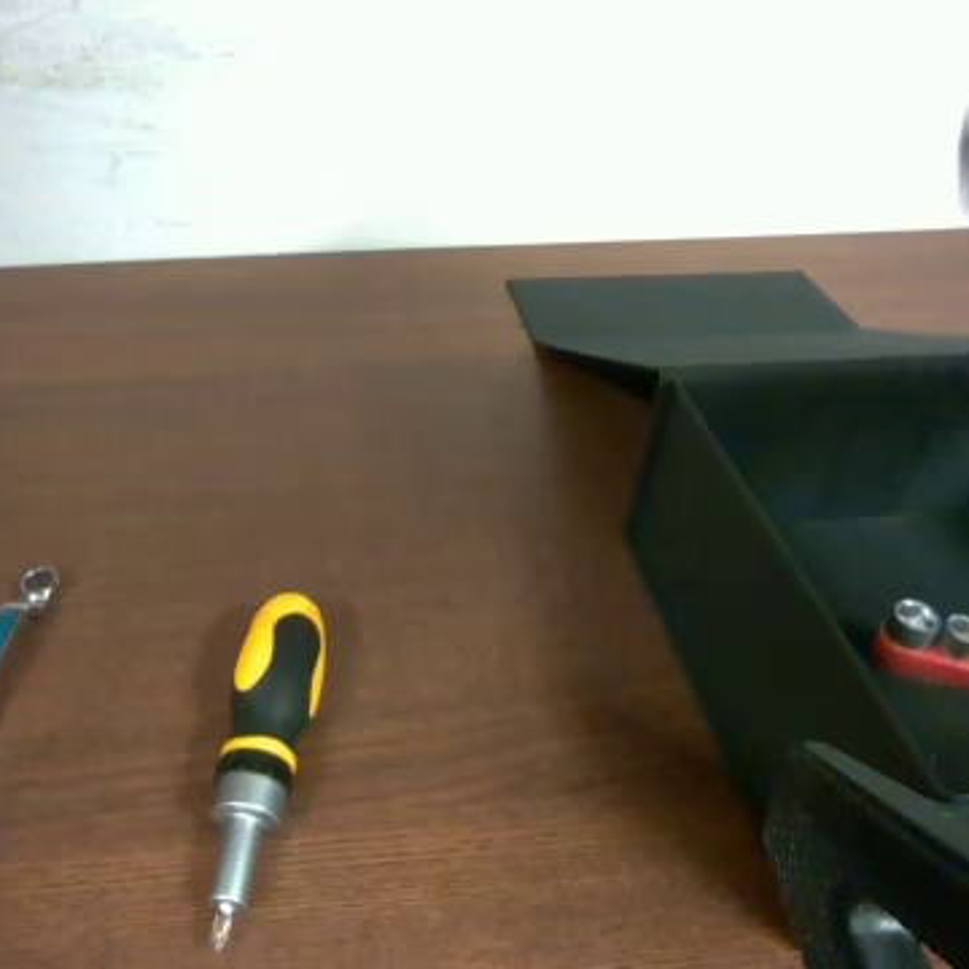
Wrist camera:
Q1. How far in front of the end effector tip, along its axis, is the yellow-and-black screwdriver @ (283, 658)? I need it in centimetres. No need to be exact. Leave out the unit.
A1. 17

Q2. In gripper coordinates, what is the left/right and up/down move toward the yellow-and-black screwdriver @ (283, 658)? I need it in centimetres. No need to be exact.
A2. left 3 / down 11

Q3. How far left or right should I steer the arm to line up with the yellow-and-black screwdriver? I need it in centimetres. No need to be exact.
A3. left 3

